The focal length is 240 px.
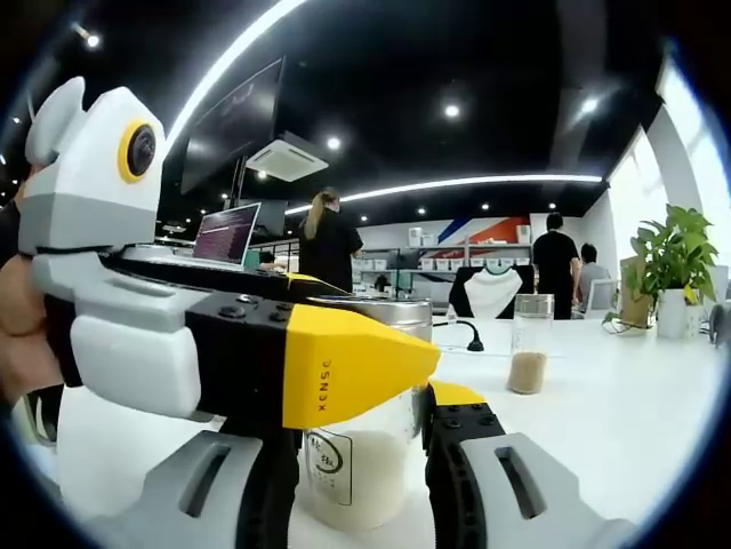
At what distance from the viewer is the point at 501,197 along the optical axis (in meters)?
4.299

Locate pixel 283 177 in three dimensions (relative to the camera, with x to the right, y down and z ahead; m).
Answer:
(-1.237, -1.524, 3.449)

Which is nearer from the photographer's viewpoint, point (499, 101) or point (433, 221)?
point (499, 101)

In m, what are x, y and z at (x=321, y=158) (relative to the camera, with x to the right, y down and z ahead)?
(-0.558, -1.586, 2.997)

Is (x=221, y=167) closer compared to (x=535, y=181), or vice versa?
(x=221, y=167)

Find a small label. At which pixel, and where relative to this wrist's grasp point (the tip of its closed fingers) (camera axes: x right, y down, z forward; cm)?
(329, 467), offset (-2.5, 2.7, -4.9)

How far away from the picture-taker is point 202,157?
2.265 ft

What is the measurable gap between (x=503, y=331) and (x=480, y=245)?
445.9 centimetres

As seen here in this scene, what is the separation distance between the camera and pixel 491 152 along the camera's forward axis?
296.8cm

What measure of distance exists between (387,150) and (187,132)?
3.023 meters

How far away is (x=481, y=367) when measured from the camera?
33.7cm

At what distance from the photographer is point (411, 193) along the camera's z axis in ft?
15.838

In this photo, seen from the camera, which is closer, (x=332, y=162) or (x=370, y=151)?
(x=370, y=151)

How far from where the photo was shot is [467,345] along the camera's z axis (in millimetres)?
490

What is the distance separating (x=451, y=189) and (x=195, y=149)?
4.623 meters

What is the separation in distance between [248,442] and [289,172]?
371.9 centimetres

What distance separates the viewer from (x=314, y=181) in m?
4.282

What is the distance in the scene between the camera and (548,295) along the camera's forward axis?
0.221m
